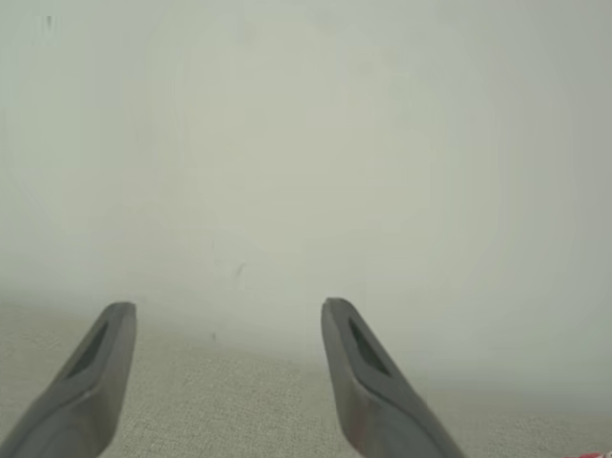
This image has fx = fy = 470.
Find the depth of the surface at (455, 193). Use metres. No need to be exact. 0.44 metres
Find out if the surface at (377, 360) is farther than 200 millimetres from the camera no
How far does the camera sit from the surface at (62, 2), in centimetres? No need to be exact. 43 centimetres
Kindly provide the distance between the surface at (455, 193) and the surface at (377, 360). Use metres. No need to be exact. 0.37 metres
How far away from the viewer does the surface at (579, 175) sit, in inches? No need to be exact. 16 inches
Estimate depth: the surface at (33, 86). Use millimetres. 461 millimetres
